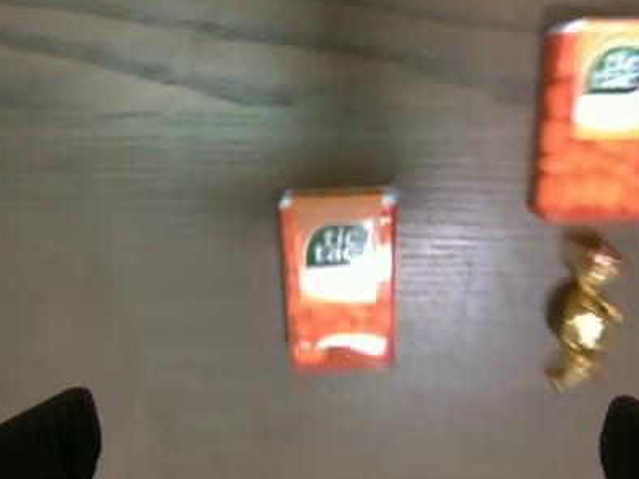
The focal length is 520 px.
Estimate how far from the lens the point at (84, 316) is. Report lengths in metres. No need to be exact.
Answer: Roughly 0.20 m from the viewpoint.
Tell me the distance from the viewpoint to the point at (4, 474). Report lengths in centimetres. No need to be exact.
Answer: Roughly 8 cm from the viewpoint.
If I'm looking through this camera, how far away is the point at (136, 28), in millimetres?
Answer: Maybe 167 mm.
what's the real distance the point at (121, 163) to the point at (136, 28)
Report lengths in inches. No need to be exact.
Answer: I get 2 in.
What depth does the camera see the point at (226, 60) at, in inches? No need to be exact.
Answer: I'd estimate 7 in.
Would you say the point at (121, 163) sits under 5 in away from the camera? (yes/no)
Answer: No.
